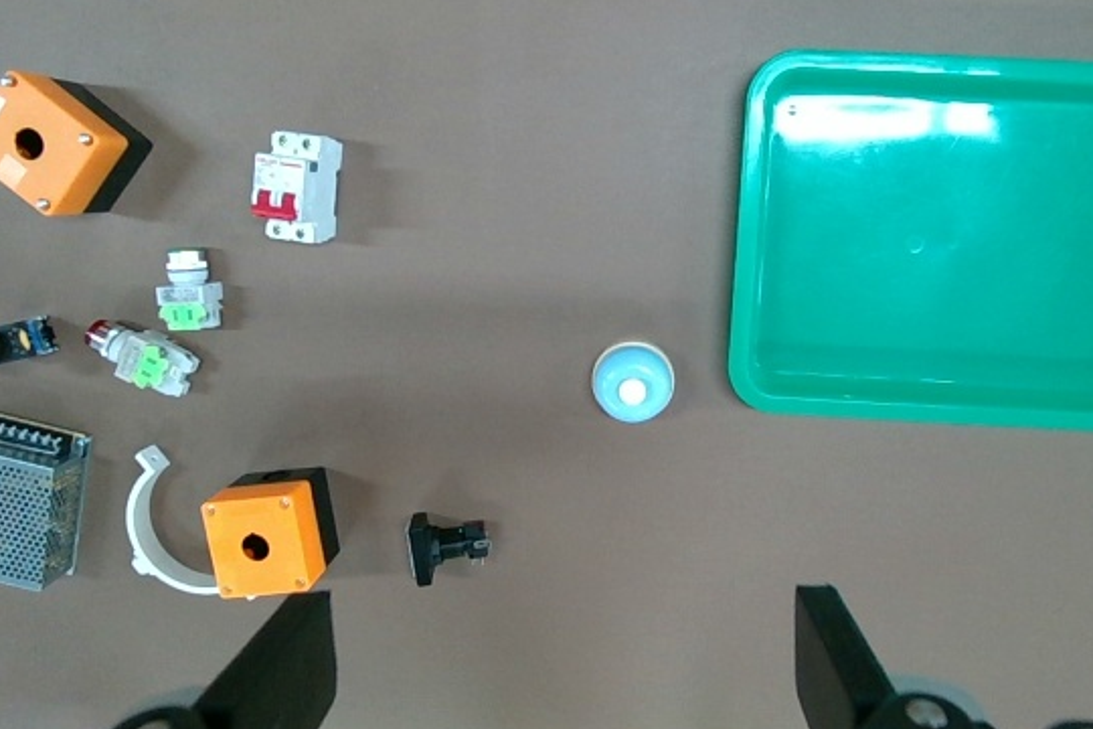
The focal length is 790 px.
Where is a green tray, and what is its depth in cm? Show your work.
Pixel: (972, 231)
Edge pixels: (966, 422), (985, 58)
Span in pixels = √((985 - 966)² + (422 - 58)²) = 364 px
Actual span ≈ 26.4 cm
Distance = focal length × actual span / span in pixels = 790 × 26.4 / 364 = 57.3 cm
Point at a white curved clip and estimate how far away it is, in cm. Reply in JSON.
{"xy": [150, 561], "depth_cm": 64.2}
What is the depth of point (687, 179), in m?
0.59
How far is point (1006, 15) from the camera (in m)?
0.56
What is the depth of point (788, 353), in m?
0.61
